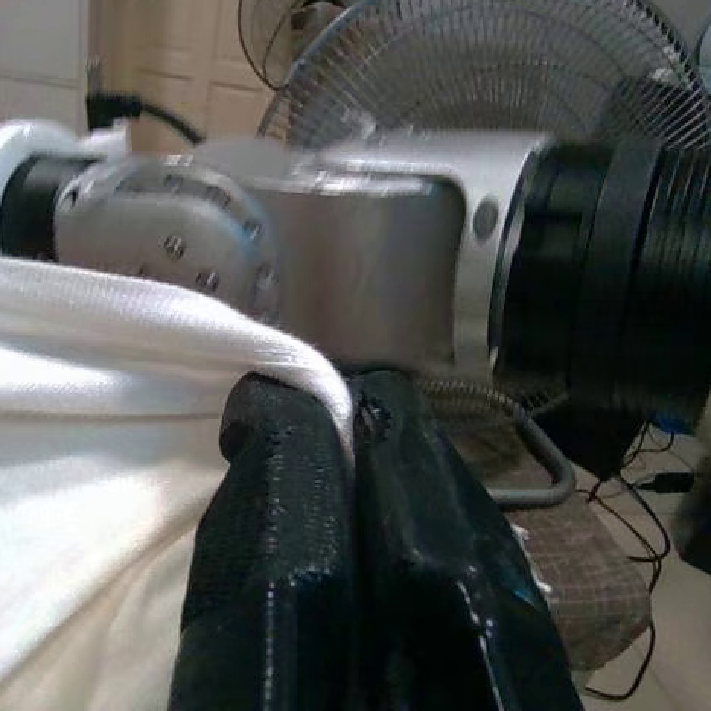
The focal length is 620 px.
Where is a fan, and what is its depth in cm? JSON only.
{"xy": [574, 60], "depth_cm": 38.4}
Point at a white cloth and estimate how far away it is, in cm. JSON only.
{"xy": [6, 471], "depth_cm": 11.0}
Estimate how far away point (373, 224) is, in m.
0.145
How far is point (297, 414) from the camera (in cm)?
7.7
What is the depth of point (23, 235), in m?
0.192
